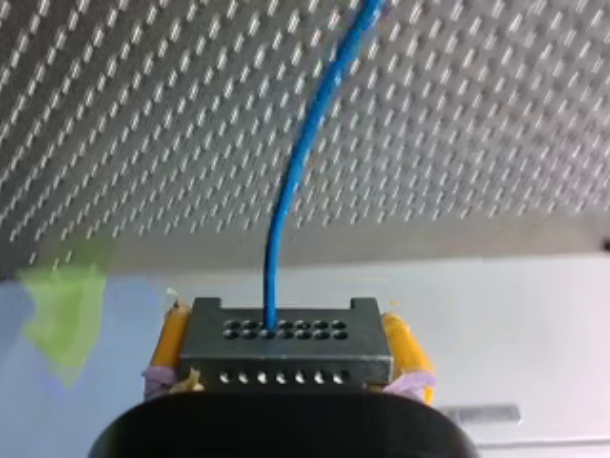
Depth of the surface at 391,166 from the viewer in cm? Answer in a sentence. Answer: The estimated depth of the surface at 391,166 from the camera is 37.5 cm.
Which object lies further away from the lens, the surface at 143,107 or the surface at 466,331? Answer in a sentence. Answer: Of the two, the surface at 143,107 and the surface at 466,331, the farther is the surface at 466,331.
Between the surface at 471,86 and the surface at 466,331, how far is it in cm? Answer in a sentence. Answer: A straight line from the surface at 466,331 to the surface at 471,86 would be 31.9 cm long.
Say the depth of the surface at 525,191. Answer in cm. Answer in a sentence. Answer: Looking through the camera, the surface at 525,191 is about 38.6 cm away.
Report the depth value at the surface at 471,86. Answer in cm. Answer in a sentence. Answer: The surface at 471,86 lies at roughly 31.5 cm from the camera.
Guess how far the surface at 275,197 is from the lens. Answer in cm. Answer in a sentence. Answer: In camera coordinates, the surface at 275,197 has a depth of 40.0 cm.
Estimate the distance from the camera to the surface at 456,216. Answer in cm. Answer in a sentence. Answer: The camera is separated from the surface at 456,216 by 42.0 cm.
